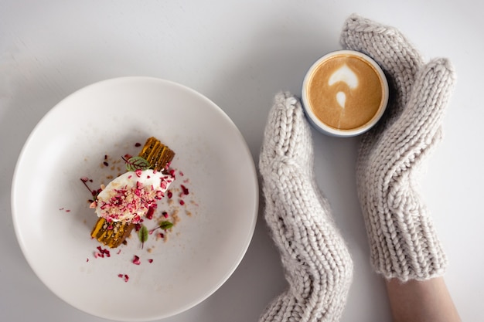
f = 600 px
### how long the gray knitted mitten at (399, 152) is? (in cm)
24.5 cm

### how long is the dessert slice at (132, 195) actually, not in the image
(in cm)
11.3 cm

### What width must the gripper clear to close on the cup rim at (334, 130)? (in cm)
8.5 cm

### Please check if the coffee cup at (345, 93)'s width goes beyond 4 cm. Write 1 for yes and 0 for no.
1

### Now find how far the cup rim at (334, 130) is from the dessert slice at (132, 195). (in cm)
20.2 cm

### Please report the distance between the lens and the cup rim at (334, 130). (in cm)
57.5 cm

